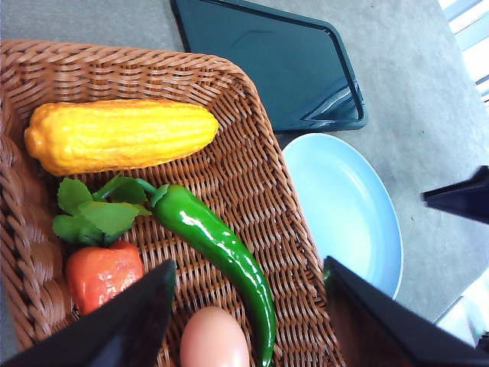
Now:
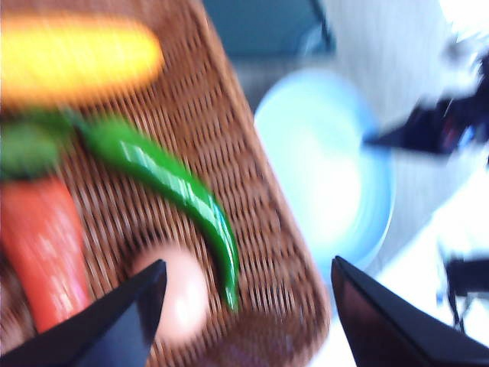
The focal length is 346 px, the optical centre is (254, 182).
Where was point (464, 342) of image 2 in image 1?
on the gripper
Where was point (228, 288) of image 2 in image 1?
[264, 358]
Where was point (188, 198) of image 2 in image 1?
[235, 264]
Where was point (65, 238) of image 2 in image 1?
hidden
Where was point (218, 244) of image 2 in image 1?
[258, 309]
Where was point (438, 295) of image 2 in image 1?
out of view
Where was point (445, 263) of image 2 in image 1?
[476, 341]
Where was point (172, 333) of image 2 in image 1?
out of view
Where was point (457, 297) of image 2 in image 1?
out of view
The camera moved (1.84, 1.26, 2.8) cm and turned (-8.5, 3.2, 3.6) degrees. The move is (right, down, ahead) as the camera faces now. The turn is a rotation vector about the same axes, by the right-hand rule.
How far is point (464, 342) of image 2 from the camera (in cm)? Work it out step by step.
Match in image 1: it moves with the camera, so can't triangulate
Depth: about 7.3 cm
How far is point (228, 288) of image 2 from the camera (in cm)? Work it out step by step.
Match in image 1: (264, 358)
Lens distortion: small
Corrected for the turn = (264, 358) rotated by (8.5, -3.2, -3.6) degrees = (253, 297)
Shift in x = 253 - 228 = 25 px
Pixels from centre = 253 - 254 = -1 px
Depth = (focal length * move right - pixels from centre * move ahead) / shift = (346 * 1.84 - (-1) * 2.8) / 25 = (636.64 - (-2.8)) / 25 = 639.44 / 25 = 25.6 cm
